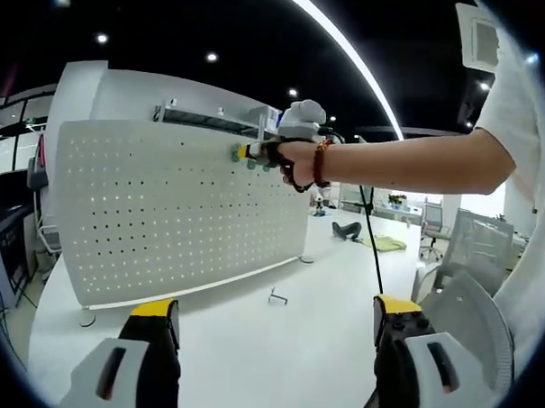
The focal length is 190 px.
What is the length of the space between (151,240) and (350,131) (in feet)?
19.300

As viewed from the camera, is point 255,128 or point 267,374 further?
point 255,128

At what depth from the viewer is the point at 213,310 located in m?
0.343

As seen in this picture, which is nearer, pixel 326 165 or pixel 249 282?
pixel 326 165

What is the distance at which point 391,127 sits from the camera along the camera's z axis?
4212mm

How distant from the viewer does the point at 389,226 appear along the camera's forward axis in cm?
135.9

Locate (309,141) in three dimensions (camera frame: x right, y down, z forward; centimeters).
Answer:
(5.9, -10.0, 29.0)

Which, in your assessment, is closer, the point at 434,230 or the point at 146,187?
the point at 146,187

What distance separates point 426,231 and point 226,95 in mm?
4395

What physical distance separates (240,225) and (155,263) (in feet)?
0.753

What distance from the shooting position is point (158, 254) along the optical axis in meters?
0.331

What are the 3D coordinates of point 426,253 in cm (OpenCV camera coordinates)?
(300.8, 92.8, 272.3)

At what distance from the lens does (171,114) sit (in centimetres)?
194.9

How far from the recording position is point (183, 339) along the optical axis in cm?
24.2

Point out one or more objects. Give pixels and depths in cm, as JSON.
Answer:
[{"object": "worktop", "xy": [249, 350], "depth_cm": 24.5}]

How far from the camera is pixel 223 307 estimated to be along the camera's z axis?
0.357 meters

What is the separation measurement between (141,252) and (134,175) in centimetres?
15.2

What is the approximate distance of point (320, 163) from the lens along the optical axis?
0.790 ft
